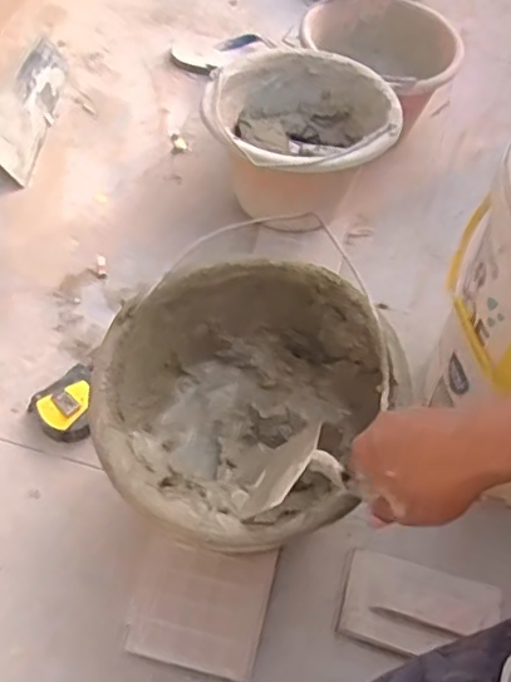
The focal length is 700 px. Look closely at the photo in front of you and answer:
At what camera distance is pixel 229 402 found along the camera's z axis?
739mm

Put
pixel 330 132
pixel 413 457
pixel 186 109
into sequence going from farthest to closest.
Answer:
pixel 186 109, pixel 330 132, pixel 413 457

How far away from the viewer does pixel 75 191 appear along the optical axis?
97.7 centimetres

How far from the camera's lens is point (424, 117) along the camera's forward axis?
3.714ft

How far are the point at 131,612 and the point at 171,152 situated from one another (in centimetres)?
64.1

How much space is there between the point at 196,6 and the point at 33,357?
735 millimetres

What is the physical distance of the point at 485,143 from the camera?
1.092m

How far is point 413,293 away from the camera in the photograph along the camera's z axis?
35.88 inches

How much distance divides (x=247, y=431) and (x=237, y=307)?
0.127 m

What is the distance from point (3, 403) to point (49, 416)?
75 millimetres

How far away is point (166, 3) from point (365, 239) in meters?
0.610

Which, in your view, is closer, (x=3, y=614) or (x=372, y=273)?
(x=3, y=614)

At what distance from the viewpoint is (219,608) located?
67.5 cm

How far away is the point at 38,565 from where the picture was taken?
2.344 feet

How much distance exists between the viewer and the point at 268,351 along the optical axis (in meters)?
0.739

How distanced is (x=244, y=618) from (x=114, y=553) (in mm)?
146

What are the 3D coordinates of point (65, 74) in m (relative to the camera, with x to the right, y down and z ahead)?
(-0.301, -0.423, 1.095)

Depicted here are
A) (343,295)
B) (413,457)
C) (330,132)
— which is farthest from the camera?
(330,132)

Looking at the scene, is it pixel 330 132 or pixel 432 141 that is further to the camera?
pixel 432 141

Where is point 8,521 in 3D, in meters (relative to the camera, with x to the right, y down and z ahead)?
(-0.251, 0.182, 0.735)

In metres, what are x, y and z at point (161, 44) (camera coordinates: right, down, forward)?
(-0.161, -0.506, 1.171)

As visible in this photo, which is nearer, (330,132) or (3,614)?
(3,614)

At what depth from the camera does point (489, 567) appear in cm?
70.4
